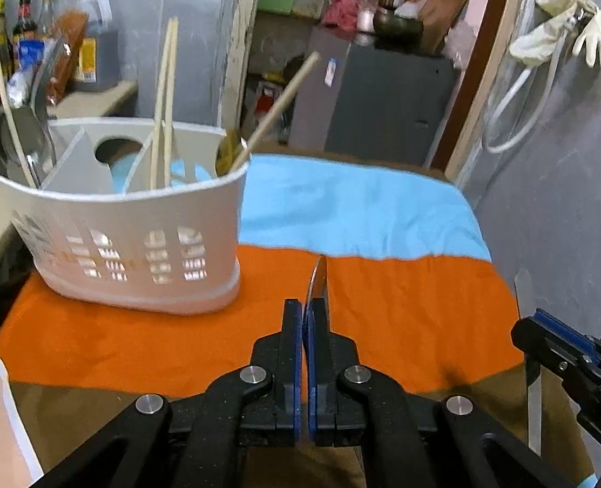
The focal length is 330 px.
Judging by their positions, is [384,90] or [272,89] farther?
[272,89]

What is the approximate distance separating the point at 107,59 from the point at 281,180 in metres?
0.515

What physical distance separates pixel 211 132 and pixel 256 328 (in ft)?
0.489

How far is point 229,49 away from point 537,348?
76.4cm

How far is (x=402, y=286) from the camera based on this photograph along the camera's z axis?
0.321 metres

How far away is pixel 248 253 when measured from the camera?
305 mm

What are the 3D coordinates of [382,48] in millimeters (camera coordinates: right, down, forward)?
(302, -711, 1032)

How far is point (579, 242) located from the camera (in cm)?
61.9

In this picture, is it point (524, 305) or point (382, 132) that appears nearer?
point (524, 305)

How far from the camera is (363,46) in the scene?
978mm

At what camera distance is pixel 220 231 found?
7.80 inches

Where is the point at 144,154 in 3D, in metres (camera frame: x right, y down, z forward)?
(-0.096, -0.054, 0.184)

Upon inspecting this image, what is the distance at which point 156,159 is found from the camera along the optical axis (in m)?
0.195

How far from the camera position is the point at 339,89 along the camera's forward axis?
108.1cm

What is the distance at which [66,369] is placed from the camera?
18.0cm

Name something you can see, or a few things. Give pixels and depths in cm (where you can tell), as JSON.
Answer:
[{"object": "striped cloth", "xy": [406, 292], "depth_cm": 31.7}, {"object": "wooden-handled ladle", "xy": [266, 119]}]

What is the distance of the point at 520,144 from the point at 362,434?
41.43 inches

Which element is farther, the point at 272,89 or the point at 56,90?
the point at 272,89
